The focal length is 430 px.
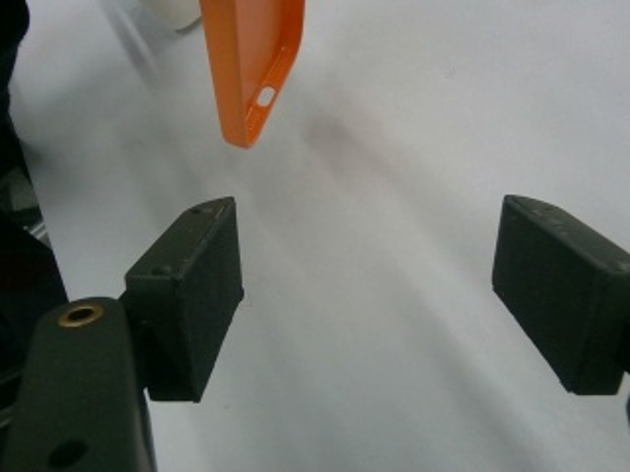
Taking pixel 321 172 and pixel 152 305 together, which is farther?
pixel 321 172

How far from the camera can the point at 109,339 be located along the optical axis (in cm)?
6.7

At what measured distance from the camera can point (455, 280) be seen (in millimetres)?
181

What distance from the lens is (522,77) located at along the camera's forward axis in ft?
0.680

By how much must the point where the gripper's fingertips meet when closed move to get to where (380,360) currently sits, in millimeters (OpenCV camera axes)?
(13, 46, 67)

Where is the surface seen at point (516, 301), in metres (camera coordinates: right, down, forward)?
(0.046, 0.015, 0.095)

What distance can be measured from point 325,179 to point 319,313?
0.071 meters

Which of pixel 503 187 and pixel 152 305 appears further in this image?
pixel 503 187

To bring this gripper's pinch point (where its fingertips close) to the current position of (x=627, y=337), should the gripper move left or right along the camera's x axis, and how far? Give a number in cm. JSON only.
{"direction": "right", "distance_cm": 3.8}

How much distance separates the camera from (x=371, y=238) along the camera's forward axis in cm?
20.2

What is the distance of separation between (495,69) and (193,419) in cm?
22.6

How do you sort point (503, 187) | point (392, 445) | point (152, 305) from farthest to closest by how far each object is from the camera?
point (503, 187) → point (392, 445) → point (152, 305)

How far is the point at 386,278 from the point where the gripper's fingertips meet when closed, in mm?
83

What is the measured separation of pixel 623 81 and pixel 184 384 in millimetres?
221

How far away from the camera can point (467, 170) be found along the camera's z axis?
0.651ft

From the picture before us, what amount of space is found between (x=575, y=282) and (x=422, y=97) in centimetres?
17.1

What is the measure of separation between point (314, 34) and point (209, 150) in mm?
100

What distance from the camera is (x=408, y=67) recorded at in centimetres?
23.5

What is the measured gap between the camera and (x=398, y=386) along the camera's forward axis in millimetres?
172

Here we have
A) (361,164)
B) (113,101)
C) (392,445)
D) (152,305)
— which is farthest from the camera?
(113,101)

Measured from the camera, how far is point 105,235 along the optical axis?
0.268 m

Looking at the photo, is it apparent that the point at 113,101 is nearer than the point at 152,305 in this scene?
No

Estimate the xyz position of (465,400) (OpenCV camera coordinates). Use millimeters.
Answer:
(58, 63, 161)

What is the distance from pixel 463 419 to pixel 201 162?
19.9 centimetres

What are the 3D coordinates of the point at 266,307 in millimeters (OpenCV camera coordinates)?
(-23, 35, 208)

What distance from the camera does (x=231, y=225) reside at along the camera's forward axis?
0.100 m

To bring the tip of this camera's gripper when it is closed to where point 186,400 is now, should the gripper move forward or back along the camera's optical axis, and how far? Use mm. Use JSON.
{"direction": "back", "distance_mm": 32}
